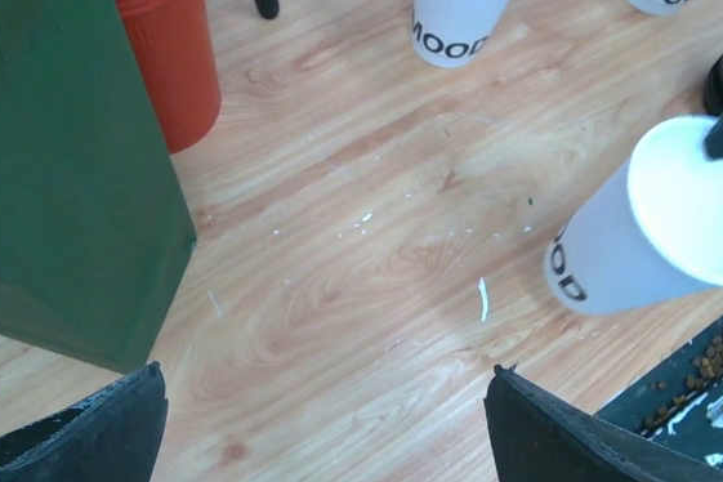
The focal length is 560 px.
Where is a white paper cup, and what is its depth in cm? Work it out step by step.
Location: (687, 227)
Edge pixels: (650, 130), (683, 294)
Apparent size = √((683 − 650)² + (294 − 130)²) = 167 px
True size ≈ 8.2 cm
Distance from the camera = focal length × true size / apparent size = 560 × 8.2 / 167 = 27.5 cm
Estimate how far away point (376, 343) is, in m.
0.40
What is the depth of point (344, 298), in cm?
40.5
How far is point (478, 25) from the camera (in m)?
0.43
